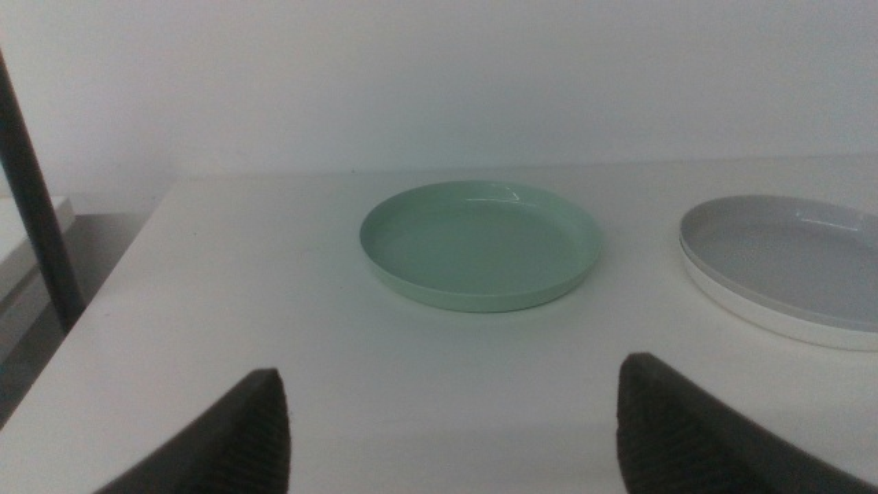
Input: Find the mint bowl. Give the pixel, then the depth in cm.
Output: [479, 246], 48.8 cm
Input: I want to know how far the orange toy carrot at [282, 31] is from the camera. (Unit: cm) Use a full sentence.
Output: No orange toy carrot in view, so I can't say.
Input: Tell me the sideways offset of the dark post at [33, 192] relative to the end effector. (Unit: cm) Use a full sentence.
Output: The horizontal offset in the image from the tool tip to the dark post at [33, 192] is 26.7 cm left.
